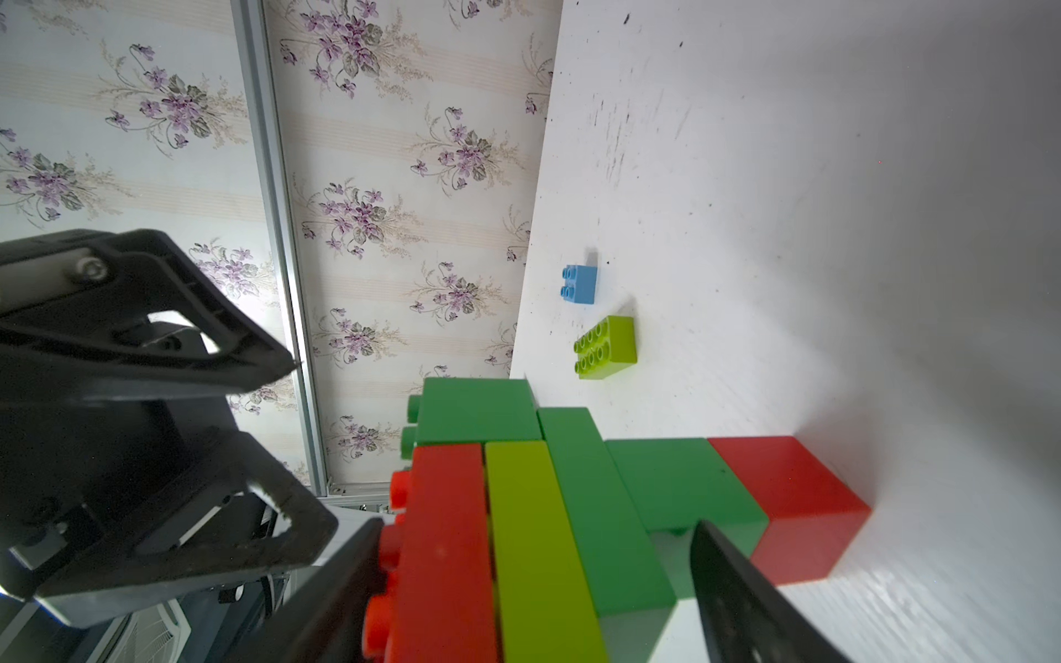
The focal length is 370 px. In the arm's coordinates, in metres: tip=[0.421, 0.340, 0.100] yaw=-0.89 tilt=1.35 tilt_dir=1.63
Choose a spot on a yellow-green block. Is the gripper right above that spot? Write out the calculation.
Yellow-green block: at (550, 629)
Spot straight below the gripper: (829, 510)
Error right in the picture ≈ 0.029 m (measured parallel to the ground, though from here the point appears left of the landing spot)
Error up in the picture ≈ -0.003 m
Picture right, in the arm's axes = (cos(yaw), sin(yaw)) = (cos(-0.89), sin(-0.89)) = (0.629, -0.777)
Picture up, in the arm's axes = (-sin(yaw), cos(yaw)) = (0.777, 0.629)
Move = error right × picture right + error up × picture up = 0.029 × (0.629, -0.777) + (-0.003) × (0.777, 0.629) = (0.016, -0.024) m
Target = tip + move = (0.421, 0.340) + (0.016, -0.024) = (0.437, 0.316) m
Distance to move = √(0.016² + (-0.024)²) = 0.029 m
Lined up (within 0.02 m)? 0.029 ≥ 0.02, so no
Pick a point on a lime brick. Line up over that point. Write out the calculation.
Lime brick: at (605, 348)
Spot straight below the gripper: (829, 510)
Error right in the picture ≈ -0.131 m
Error up in the picture ≈ 0.060 m
Picture right, in the arm's axes = (cos(yaw), sin(yaw)) = (cos(-0.89), sin(-0.89)) = (0.629, -0.777)
Picture up, in the arm's axes = (-sin(yaw), cos(yaw)) = (0.777, 0.629)
Move = error right × picture right + error up × picture up = -0.131 × (0.629, -0.777) + 0.060 × (0.777, 0.629) = (-0.036, 0.140) m
Target = tip + move = (0.421, 0.340) + (-0.036, 0.140) = (0.385, 0.480) m
Distance to move = √((-0.036)² + 0.140²) = 0.145 m
Lined up before the move (within 0.02 m)? 0.145 ≥ 0.02, so no
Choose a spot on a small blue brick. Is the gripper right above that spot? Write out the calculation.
Small blue brick: at (580, 277)
Spot straight below the gripper: (829, 510)
Error right in the picture ≈ -0.187 m
Error up in the picture ≈ 0.122 m
Picture right, in the arm's axes = (cos(yaw), sin(yaw)) = (cos(-0.89), sin(-0.89)) = (0.629, -0.777)
Picture up, in the arm's axes = (-sin(yaw), cos(yaw)) = (0.777, 0.629)
Move = error right × picture right + error up × picture up = -0.187 × (0.629, -0.777) + 0.122 × (0.777, 0.629) = (-0.023, 0.222) m
Target = tip + move = (0.421, 0.340) + (-0.023, 0.222) = (0.398, 0.562) m
Distance to move = √((-0.023)² + 0.222²) = 0.223 m
Lined up (within 0.02 m)? 0.223 ≥ 0.02, so no
